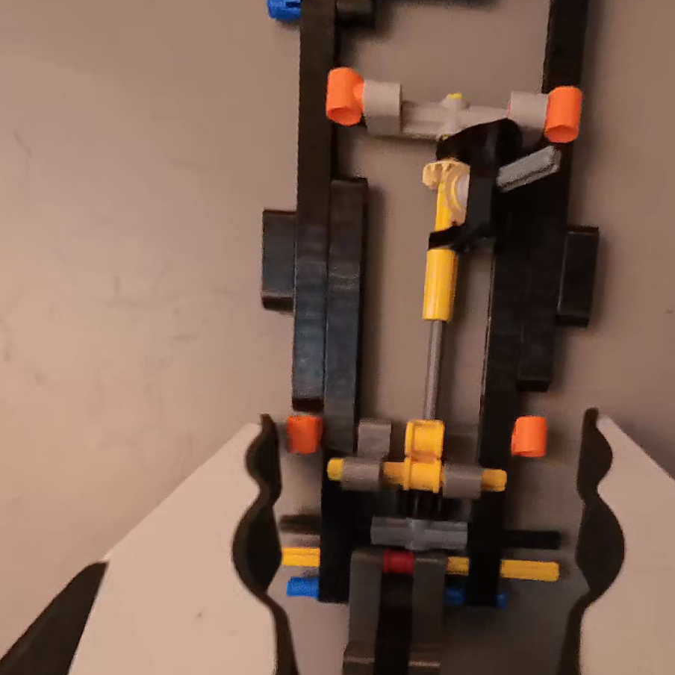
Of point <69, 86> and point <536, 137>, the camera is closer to point <536, 137>.
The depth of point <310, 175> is 15.6 cm.
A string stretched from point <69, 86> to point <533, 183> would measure 11.3 cm.
